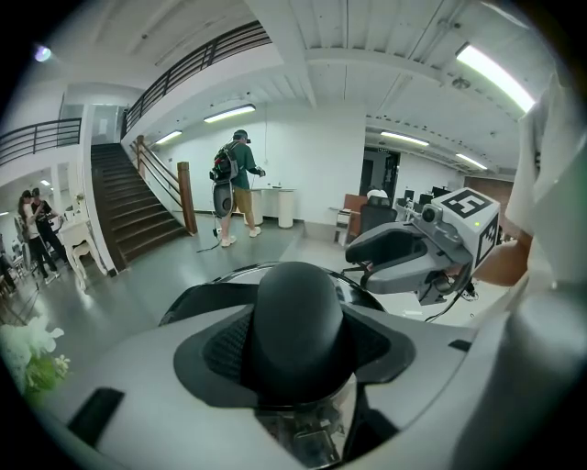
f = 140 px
* **distance camera to the person located at (241,183):** 1.77 meters
* **farther one between the spot at pixel (354,136) and the spot at pixel (222,267):** the spot at pixel (354,136)
* **estimated depth of the spot at pixel (372,211):** 1.76 meters
* **the spot at pixel (324,131) depth from viewpoint:** 2.26 meters
* **distance camera to the spot at pixel (360,141):** 2.18 meters
* **distance the spot at pixel (303,229) to the spot at pixel (372,211):** 1.39 meters
